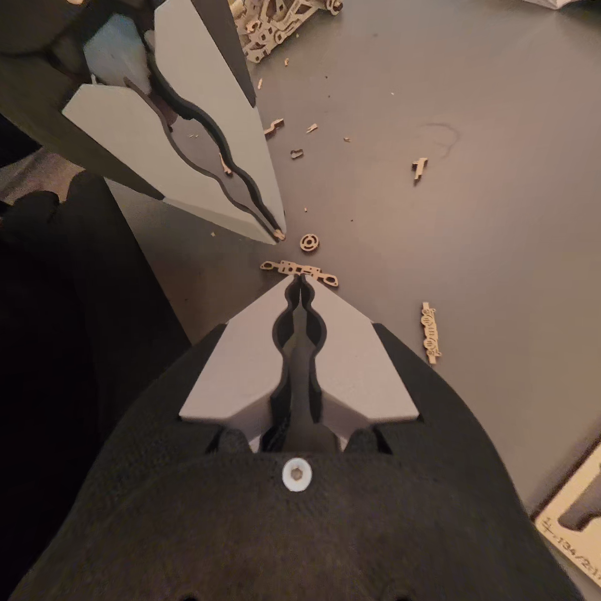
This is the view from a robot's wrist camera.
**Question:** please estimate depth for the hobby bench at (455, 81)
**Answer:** 17.5 cm

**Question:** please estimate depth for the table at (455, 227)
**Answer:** 14.7 cm

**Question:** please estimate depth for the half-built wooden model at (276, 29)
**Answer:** 23.2 cm

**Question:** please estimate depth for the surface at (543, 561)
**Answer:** 4.2 cm

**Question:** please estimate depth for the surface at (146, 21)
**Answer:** 9.5 cm

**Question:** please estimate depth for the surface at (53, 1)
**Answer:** 7.9 cm

